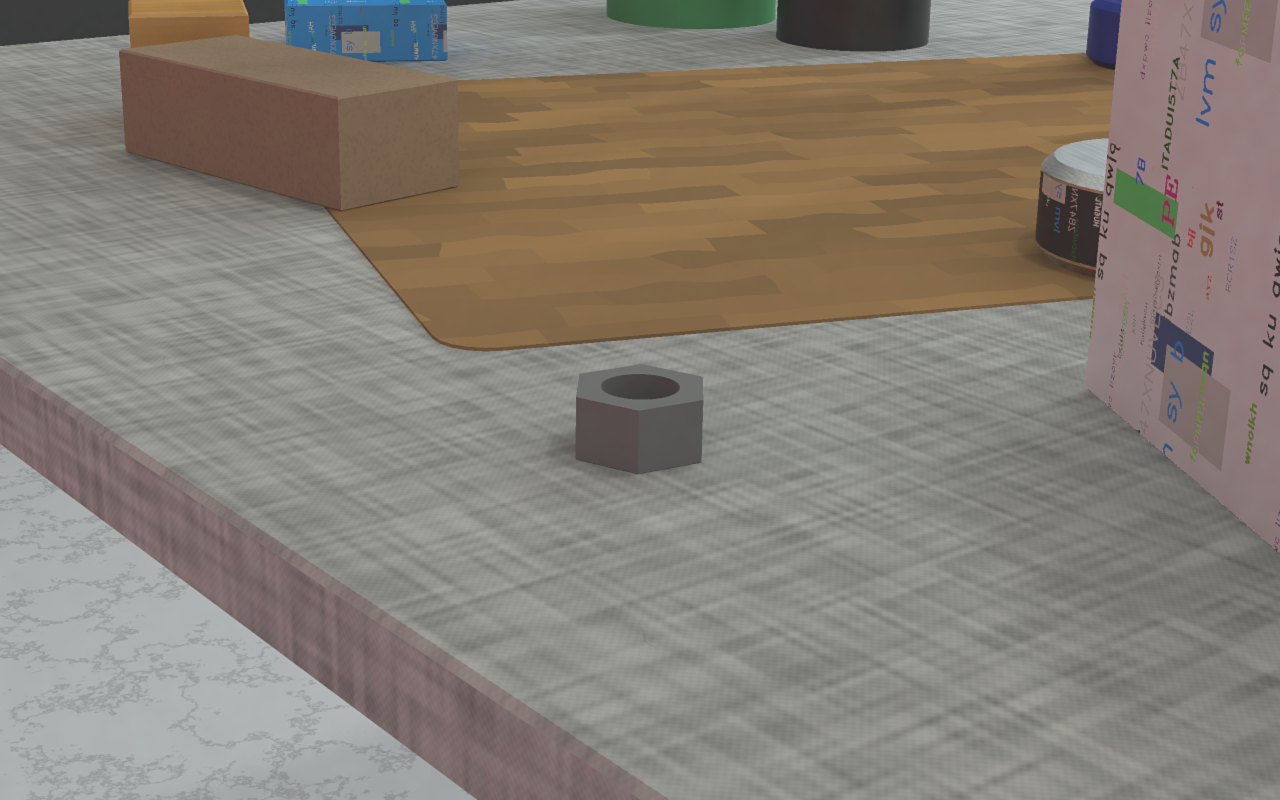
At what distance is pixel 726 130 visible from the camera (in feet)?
2.959

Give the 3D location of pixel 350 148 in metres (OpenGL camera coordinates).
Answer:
(-0.107, 0.093, -0.742)

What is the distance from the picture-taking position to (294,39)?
1049 mm

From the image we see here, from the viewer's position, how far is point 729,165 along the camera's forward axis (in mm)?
834

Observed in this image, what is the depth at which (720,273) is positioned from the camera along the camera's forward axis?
676 mm

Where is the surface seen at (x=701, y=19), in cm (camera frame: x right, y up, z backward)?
(3.6, 22.5, -118.6)

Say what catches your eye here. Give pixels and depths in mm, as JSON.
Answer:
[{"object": "box", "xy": [370, 28], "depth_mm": 1054}]

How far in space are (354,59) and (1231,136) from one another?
42.6 centimetres

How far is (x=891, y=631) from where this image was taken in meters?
0.419

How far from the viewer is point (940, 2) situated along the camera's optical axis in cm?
131.4

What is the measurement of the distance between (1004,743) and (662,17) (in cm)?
86.6

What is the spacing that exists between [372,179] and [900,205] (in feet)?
0.662

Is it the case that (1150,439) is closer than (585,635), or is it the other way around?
(585,635)

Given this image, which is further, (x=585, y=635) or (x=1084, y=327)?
(x=1084, y=327)

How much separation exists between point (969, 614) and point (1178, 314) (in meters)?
0.124

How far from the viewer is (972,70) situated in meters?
1.063

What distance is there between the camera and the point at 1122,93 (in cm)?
53.7

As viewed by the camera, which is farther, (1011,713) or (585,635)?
(585,635)
